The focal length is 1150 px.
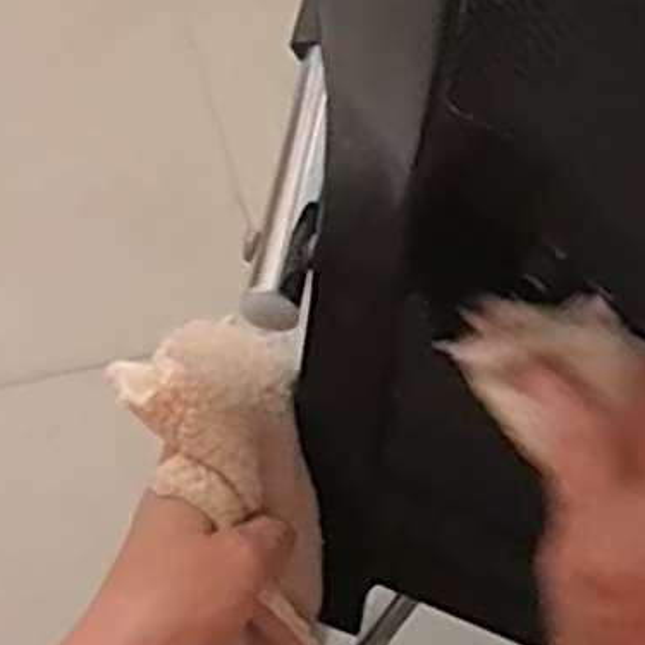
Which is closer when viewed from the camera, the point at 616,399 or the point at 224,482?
the point at 616,399

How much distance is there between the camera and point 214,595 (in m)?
0.401

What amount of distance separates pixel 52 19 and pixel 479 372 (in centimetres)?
92.7

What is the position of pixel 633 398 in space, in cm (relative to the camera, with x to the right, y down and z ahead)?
(10.1, 2.5, 37.4)

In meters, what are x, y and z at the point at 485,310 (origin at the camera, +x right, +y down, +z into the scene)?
(0.058, -0.004, 0.410)

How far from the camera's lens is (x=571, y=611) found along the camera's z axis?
1.271ft

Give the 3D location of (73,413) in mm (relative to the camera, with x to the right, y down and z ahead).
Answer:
(-236, 86, 1079)

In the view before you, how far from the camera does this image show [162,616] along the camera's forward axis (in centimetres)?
39.5

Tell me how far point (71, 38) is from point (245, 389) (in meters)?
0.829

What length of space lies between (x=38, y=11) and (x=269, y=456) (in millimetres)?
898

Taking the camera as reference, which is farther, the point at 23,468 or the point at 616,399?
the point at 23,468

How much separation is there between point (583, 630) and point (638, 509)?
47mm

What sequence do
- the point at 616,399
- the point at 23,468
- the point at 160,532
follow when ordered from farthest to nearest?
the point at 23,468 > the point at 160,532 > the point at 616,399

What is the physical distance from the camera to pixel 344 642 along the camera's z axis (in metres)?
0.733

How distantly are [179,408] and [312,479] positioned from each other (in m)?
0.078

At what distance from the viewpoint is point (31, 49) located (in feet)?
3.931

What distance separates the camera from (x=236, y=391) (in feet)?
1.464

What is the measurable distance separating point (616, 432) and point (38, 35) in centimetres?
97.3

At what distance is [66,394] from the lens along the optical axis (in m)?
1.090

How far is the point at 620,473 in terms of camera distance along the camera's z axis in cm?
37.5

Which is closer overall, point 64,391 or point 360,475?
point 360,475

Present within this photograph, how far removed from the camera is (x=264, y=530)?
0.427 m

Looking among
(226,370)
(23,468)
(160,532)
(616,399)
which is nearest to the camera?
(616,399)
